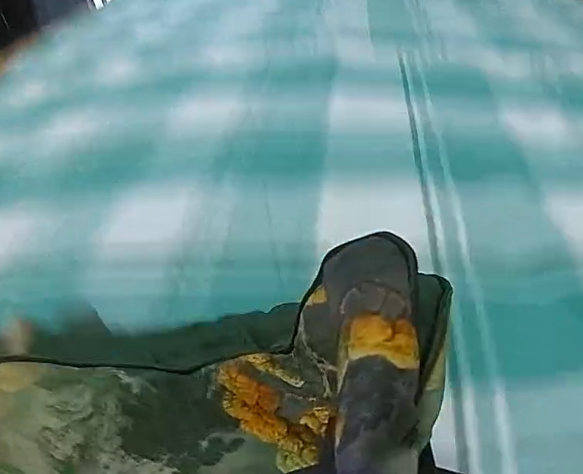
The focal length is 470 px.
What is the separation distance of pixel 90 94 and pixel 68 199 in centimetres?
25.8

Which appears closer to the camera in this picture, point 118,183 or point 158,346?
point 158,346

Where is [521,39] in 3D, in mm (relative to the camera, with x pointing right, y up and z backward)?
(347, 329, -634)

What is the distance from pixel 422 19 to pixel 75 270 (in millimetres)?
653

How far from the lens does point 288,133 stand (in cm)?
43.4

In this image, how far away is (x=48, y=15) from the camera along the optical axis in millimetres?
1847

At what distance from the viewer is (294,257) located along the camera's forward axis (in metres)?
0.300

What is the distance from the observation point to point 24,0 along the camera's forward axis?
5.540 feet

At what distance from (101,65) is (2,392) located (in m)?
0.583

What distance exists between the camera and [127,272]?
0.300 meters

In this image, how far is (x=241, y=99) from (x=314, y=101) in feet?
0.259

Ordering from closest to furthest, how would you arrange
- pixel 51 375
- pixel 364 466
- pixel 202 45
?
1. pixel 364 466
2. pixel 51 375
3. pixel 202 45

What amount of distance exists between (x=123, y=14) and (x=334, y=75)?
674mm

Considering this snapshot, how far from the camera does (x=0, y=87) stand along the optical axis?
707mm

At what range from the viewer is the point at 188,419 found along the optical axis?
182 mm

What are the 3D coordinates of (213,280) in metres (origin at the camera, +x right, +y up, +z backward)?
(-0.049, -0.026, -0.288)

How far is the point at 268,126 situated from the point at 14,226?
25.6 cm

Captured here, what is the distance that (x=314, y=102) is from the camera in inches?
18.91

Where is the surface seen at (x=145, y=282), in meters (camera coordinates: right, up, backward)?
(-0.094, -0.026, -0.291)

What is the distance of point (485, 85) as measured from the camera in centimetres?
50.4

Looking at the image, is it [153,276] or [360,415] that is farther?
[153,276]

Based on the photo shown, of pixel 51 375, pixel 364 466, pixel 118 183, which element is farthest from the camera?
pixel 118 183
